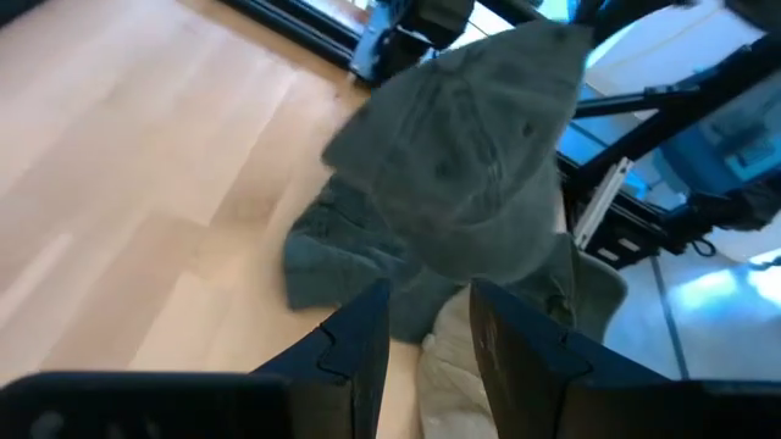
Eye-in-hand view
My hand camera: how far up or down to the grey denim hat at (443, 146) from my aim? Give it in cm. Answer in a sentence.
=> You need 1.5 centimetres up.
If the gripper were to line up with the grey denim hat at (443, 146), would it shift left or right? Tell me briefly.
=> Right, no doubt.
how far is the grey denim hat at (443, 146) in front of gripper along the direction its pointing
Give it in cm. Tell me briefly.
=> About 15.7 centimetres, forward only.
